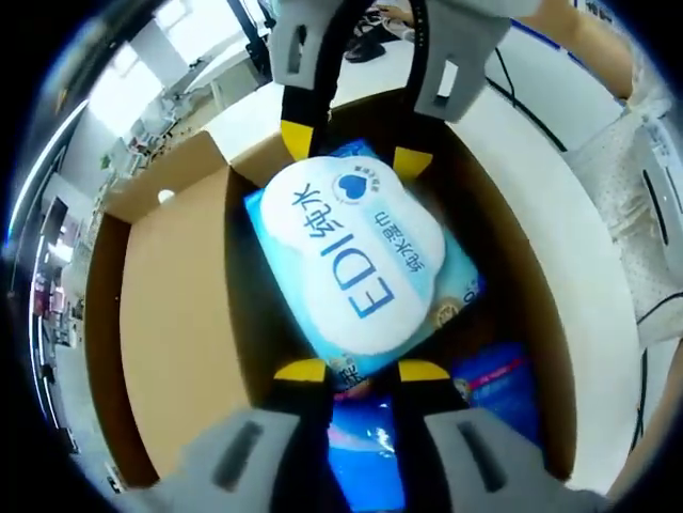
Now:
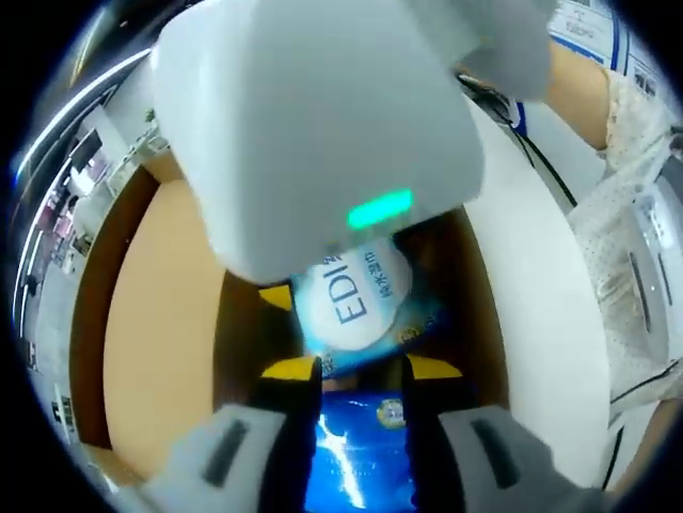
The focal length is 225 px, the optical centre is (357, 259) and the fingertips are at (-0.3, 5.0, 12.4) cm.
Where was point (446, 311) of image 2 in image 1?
[482, 279]
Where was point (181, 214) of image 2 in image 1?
[163, 241]
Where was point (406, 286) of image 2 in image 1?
[439, 253]
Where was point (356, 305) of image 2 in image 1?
[378, 288]
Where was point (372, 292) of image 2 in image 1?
[397, 266]
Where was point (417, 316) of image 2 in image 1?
[456, 290]
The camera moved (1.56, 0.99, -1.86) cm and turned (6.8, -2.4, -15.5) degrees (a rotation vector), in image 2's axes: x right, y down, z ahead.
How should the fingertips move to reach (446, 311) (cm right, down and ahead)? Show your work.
Match in image 1: (482, 279)
Lens distortion: too large to triangulate
Depth by eye ≈ 13.7 cm
Right of the camera ≈ 5.8 cm
Down from the camera ≈ 3.4 cm
From the fingertips = (right, down, depth) − fingertips = (5.8, 3.4, 13.7) − (-0.3, 5.0, 12.4) = (6.1, -1.6, 1.3) cm
Between the fingers? no
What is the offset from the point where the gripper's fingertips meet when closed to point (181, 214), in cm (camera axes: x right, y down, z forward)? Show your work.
Match in image 1: (163, 241)
Lens distortion: too large to triangulate
Depth by eye ≈ 15.1 cm
Right of the camera ≈ -15.6 cm
Down from the camera ≈ -4.0 cm
From the fingertips = (right, down, depth) − fingertips = (-15.6, -4.0, 15.1) − (-0.3, 5.0, 12.4) = (-15.3, -9.0, 2.7) cm
Between the fingers? no
